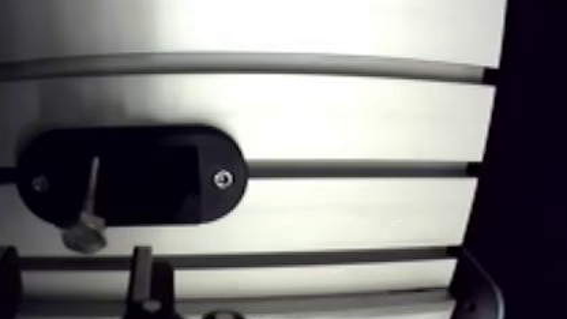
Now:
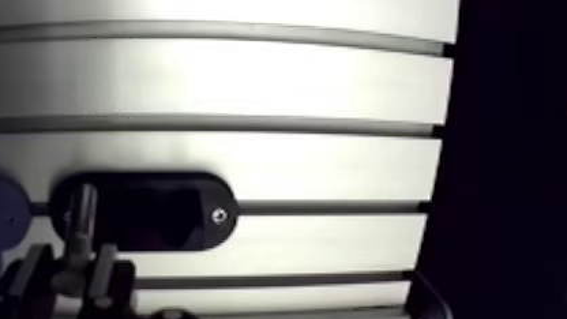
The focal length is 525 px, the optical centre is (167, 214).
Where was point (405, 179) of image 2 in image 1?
[451, 135]
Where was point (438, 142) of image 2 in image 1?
[491, 90]
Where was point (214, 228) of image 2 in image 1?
[218, 195]
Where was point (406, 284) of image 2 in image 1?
[452, 262]
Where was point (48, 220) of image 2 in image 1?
[14, 188]
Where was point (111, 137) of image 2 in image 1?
[88, 84]
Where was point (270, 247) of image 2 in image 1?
[288, 218]
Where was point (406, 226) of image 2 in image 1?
[453, 193]
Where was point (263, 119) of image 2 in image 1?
[276, 58]
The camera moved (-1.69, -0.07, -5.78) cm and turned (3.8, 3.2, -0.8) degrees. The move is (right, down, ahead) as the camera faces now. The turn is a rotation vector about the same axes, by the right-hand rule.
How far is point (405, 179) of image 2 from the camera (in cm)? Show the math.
Same point in image 1: (451, 135)
Lens distortion: too large to triangulate
Estimated depth ≈ 29.4 cm
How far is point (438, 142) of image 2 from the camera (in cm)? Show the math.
Same point in image 1: (491, 90)
Lens distortion: too large to triangulate
Estimated depth ≈ 28.4 cm
